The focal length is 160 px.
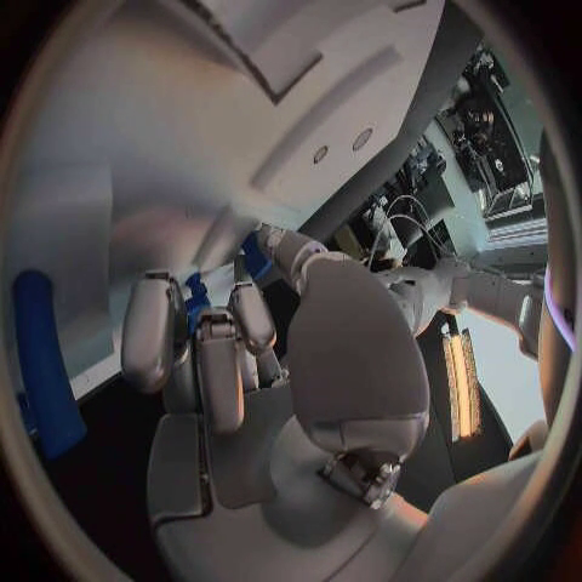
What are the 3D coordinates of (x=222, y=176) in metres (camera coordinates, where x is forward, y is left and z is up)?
(0.070, 0.031, 0.045)

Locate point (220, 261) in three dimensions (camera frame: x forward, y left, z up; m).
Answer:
(0.127, 0.054, 0.019)

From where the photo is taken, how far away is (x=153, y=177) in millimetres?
44

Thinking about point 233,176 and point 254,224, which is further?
point 254,224

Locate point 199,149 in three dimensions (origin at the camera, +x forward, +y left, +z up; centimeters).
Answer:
(5.0, 3.4, 4.4)

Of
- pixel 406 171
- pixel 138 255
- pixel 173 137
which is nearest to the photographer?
pixel 173 137

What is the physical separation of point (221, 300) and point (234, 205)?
190 mm

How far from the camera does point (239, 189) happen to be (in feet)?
0.281

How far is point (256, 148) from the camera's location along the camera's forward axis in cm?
6.9

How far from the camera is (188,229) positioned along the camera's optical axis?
82mm

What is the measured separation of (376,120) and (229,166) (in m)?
0.119

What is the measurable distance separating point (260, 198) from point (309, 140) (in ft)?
0.149

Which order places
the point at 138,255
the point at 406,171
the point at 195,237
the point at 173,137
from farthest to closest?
the point at 406,171
the point at 195,237
the point at 138,255
the point at 173,137

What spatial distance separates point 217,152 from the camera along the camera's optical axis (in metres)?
0.057

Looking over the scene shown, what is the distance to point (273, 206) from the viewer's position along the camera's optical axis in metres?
0.125

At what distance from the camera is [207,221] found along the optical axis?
89 mm

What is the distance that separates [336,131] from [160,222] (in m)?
0.107

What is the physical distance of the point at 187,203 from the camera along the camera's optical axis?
6.7 cm

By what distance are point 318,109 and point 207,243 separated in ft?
0.307

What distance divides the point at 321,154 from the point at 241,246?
0.086 m

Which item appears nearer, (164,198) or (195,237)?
(164,198)

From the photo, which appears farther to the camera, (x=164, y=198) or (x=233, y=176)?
(x=233, y=176)

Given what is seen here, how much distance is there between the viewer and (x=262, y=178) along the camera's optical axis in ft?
0.289
